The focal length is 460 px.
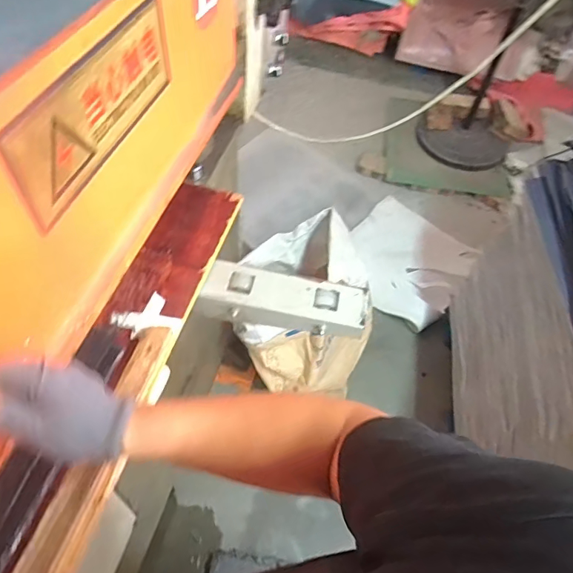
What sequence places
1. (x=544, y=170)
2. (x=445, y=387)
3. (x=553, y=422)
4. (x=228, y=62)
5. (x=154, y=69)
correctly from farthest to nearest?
(x=445, y=387) > (x=544, y=170) > (x=553, y=422) > (x=228, y=62) > (x=154, y=69)

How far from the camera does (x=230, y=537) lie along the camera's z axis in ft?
4.194

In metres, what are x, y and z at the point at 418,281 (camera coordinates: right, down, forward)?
(0.508, -0.022, 1.796)

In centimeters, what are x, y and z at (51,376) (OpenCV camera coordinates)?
(-18.5, 7.0, 35.7)

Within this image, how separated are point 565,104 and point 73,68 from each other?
8.809ft

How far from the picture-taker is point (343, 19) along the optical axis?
2472mm

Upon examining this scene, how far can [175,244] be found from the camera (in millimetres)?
678

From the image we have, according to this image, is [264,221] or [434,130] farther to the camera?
[434,130]

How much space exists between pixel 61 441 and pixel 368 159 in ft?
6.340

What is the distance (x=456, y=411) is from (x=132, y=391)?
1.149 metres

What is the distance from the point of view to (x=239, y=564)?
1216 millimetres

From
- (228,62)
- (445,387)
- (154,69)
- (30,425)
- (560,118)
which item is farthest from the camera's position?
(560,118)

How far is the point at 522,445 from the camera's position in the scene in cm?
106.5

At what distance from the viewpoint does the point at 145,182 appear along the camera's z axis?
58.6 cm

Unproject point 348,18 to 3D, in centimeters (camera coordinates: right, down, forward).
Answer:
(33.7, -147.7, 246.6)

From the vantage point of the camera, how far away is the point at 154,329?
572mm

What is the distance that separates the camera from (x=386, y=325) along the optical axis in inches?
66.99

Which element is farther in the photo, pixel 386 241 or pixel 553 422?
pixel 386 241

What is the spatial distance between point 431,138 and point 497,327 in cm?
112.9

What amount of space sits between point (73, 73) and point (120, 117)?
0.302 feet

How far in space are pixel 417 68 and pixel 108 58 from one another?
232.2 cm

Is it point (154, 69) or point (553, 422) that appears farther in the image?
point (553, 422)

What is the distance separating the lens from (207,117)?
694 mm
